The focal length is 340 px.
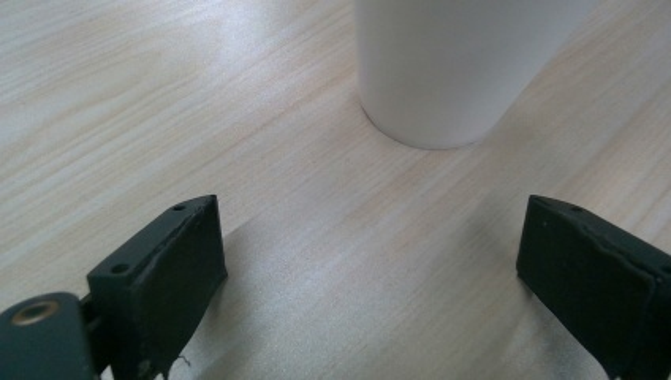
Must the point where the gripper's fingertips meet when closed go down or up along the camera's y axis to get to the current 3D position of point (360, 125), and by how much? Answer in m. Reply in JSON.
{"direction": "up", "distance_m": 0.033}

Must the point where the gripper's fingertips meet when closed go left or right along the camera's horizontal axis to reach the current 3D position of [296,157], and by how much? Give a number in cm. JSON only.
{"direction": "left", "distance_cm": 2.4}

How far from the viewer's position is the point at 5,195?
123 millimetres

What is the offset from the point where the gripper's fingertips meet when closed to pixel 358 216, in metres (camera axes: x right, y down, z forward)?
(-0.002, 0.001, 0.002)

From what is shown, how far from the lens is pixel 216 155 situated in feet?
0.423

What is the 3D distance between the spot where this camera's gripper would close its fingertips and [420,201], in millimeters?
20

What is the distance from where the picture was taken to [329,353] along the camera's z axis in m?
0.095

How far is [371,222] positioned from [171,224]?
6.3cm

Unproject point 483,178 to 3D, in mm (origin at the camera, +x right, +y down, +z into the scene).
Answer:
(51, -4, 120)

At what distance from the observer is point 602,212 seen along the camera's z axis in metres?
0.114

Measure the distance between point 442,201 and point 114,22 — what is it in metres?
0.173

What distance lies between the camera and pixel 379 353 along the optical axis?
0.095 m

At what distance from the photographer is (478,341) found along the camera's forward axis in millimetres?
96

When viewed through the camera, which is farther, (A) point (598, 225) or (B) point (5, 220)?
(B) point (5, 220)

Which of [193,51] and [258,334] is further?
[193,51]

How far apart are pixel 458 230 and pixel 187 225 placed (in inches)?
3.17

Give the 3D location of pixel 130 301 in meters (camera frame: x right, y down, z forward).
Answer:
(-0.034, 0.018, 0.057)

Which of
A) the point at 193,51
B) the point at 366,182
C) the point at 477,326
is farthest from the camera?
the point at 193,51

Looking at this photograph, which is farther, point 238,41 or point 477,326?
point 238,41

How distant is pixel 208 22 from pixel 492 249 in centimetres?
15.5

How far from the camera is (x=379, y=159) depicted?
12.7 centimetres

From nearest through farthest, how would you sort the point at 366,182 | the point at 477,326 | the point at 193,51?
the point at 477,326 → the point at 366,182 → the point at 193,51

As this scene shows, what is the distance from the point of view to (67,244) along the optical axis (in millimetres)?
113

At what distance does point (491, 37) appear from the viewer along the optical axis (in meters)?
0.080

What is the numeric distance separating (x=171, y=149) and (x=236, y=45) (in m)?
0.058

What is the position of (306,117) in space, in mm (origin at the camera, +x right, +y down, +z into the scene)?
(-12, -29, 137)

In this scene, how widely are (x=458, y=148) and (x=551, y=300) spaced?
0.063 meters
